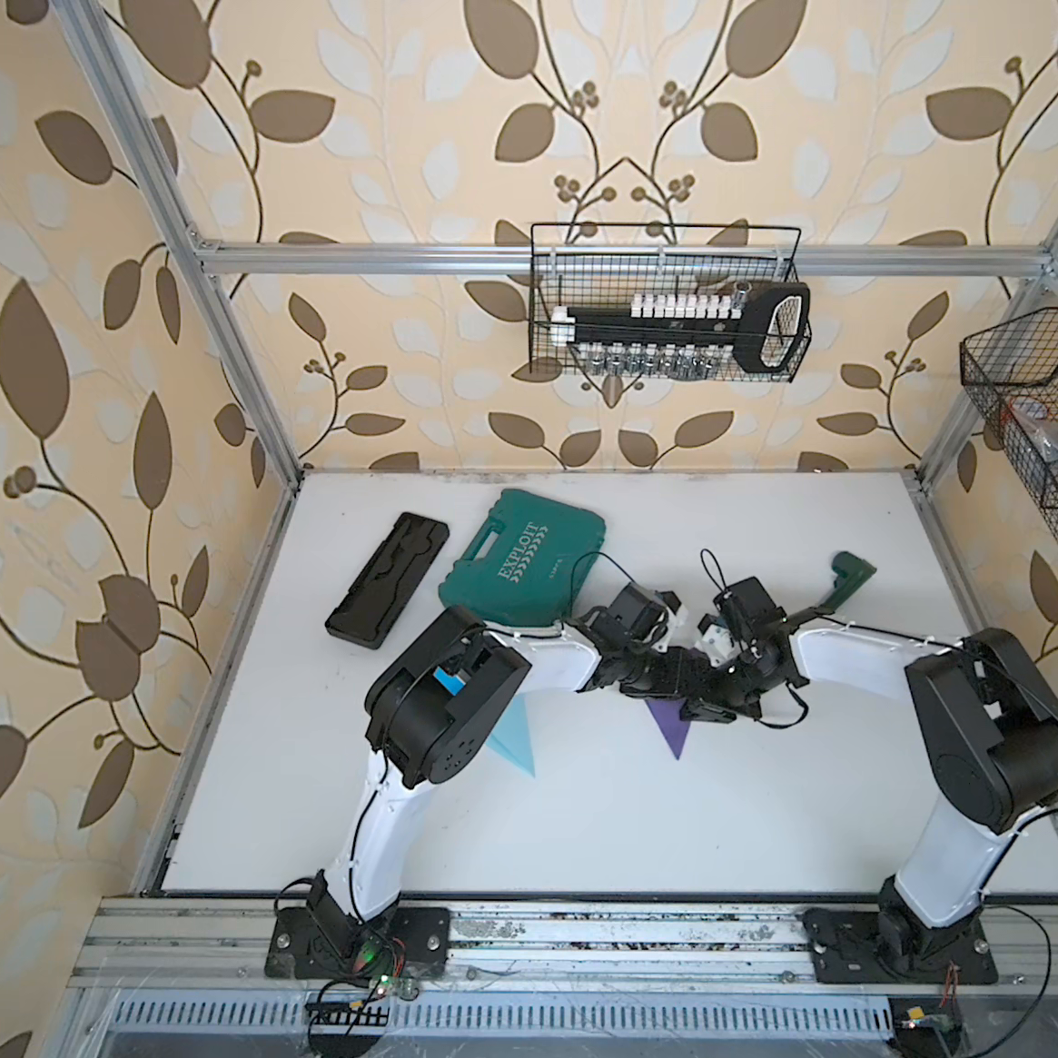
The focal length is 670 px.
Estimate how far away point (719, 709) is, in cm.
83.8
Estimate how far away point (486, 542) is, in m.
1.11
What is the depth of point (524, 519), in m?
1.10
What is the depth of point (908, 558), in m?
1.10
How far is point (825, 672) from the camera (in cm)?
66.5
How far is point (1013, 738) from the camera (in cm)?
49.4
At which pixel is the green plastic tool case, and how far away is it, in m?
(526, 559), 1.043 m
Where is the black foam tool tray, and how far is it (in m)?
(375, 602), 1.035 m
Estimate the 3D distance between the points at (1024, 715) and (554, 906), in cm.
54.0
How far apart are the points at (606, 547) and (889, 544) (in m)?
0.48
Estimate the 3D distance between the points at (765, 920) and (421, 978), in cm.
39.1
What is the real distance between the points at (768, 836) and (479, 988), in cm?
39.0
